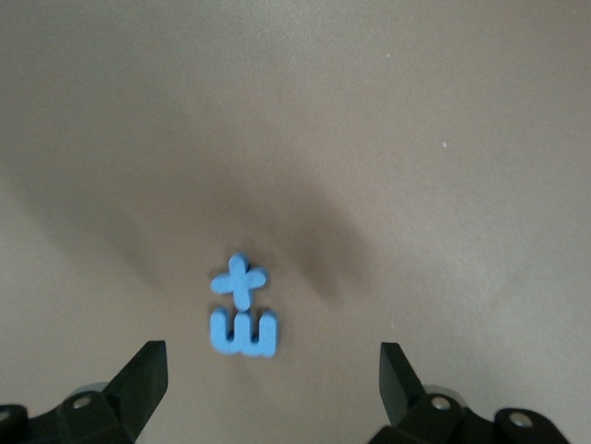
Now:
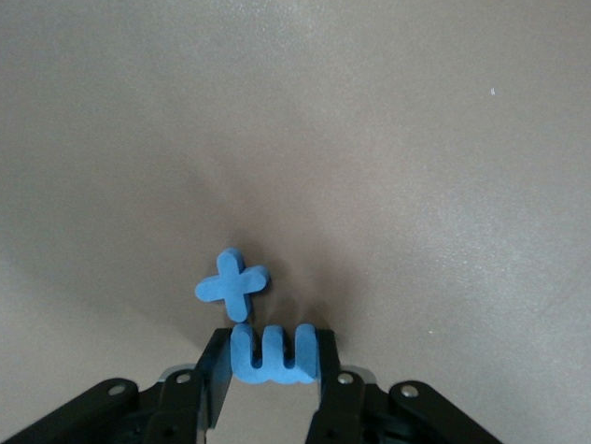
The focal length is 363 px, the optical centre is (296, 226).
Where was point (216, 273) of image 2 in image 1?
[227, 272]
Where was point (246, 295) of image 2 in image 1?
[250, 290]
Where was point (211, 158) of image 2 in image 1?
[226, 182]
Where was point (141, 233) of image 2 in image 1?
[169, 238]
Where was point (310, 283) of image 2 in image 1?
[301, 282]
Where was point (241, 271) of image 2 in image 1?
[247, 271]
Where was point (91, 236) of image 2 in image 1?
[129, 239]
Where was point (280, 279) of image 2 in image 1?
[277, 278]
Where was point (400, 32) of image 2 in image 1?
[374, 92]
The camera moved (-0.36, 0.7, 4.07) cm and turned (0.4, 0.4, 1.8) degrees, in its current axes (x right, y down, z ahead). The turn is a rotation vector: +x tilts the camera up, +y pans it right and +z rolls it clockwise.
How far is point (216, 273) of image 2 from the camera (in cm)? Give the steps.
Match in image 1: (227, 272)
Lens distortion: small
Without the rotation = (227, 272) rotated by (-0.4, -0.4, -1.8) degrees = (226, 277)
Parallax in x = 226 - 216 = 10 px
Pixels from centre = 226 - 296 = -70 px
Depth = (focal length * move right - pixels from centre * move ahead) / parallax = (363 * (-0.36) - (-70) * 4.07) / 10 = (-130.68 - (-284.9)) / 10 = 154.22 / 10 = 15.4 cm
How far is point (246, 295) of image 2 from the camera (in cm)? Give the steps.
Match in image 1: (250, 290)
Lens distortion: small
Without the rotation = (250, 290) rotated by (-0.4, -0.4, -1.8) degrees = (249, 294)
Parallax in x = 249 - 246 = 3 px, too small to triangulate
Estimated depth ~ 14.7 cm
